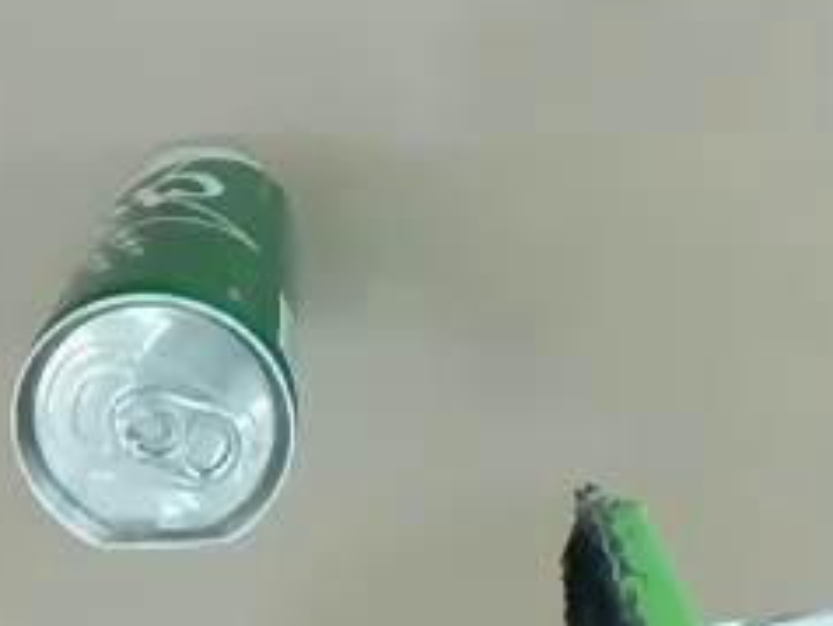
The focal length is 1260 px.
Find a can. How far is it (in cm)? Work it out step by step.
Position in the image: (159, 372)
Edges: (36, 346), (288, 346)
Size in the image = 288 - 36 = 252 px
Physical size: about 4.5 cm
Depth = focal length * physical size / size in the image = 1260 * 4.5 / 252 = 22.5 cm
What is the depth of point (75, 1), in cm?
34.1
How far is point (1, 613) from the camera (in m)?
0.392
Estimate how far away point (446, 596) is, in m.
0.384
